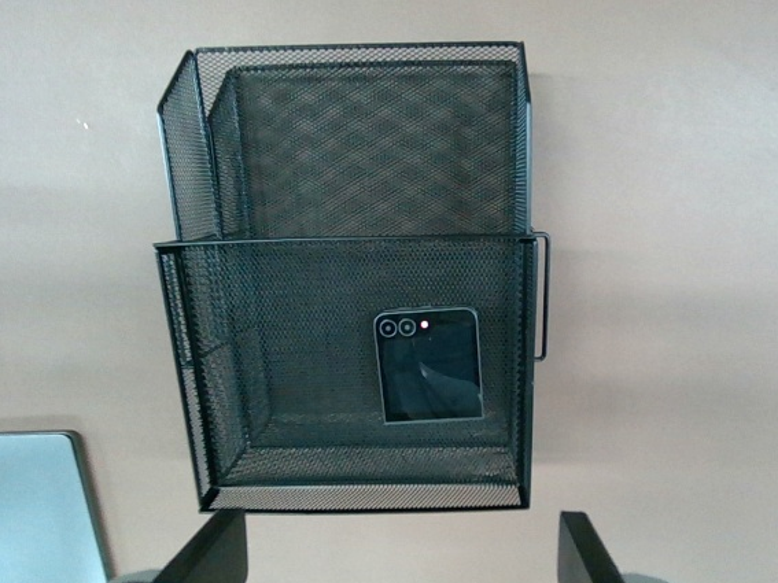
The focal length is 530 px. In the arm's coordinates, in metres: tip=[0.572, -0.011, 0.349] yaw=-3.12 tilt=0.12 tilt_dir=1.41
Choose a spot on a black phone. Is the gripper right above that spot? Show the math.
Black phone: at (426, 346)
Going straight down, the gripper lands at: (430, 346)
Error right in the image: about -0.003 m
Error up in the image: about 0.000 m
Image right, in the arm's axes = (cos(yaw), sin(yaw)) = (cos(-3.12), sin(-3.12)) = (-1.000, -0.022)
Image up, in the arm's axes = (-sin(yaw), cos(yaw)) = (0.022, -1.000)
Move = error right * image right + error up * image up = -0.003 * (-1.000, -0.022) + 0.000 * (0.022, -1.000) = (0.003, 0.000) m
New position = tip + move = (0.572, -0.011) + (0.003, 0.000) = (0.575, -0.011) m
Length of the move = sqrt(0.003^2 + 0.000^2) = 0.003 m
Lined up (within 0.02 m)? 0.003 < 0.02, so yes
